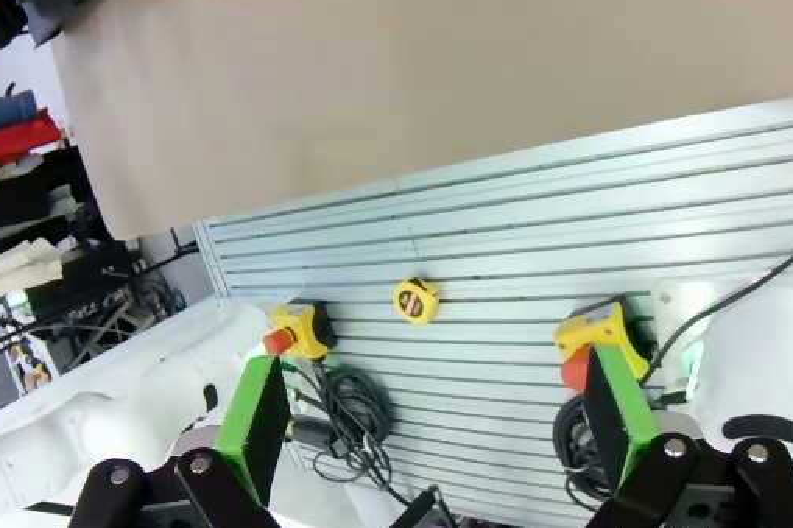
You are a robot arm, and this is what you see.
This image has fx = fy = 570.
Prompt: In the real world, how wide is the yellow tape measure located at [418, 298]?
Response: 0.062 m

